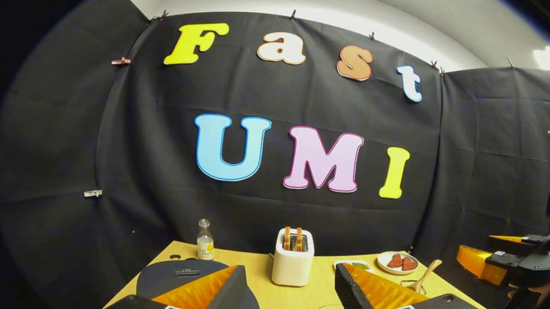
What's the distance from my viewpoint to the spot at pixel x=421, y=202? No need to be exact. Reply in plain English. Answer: It's about 0.86 meters away.
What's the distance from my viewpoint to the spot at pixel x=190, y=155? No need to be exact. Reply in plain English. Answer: It's about 0.82 meters away.
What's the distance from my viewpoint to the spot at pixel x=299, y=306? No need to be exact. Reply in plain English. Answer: It's about 0.43 meters away.
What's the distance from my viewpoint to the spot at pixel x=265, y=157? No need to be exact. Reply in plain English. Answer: It's about 0.85 meters away.
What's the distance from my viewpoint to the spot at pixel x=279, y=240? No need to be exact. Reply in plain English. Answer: It's about 0.61 meters away.
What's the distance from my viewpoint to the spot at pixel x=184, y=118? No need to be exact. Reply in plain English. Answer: It's about 0.84 meters away.
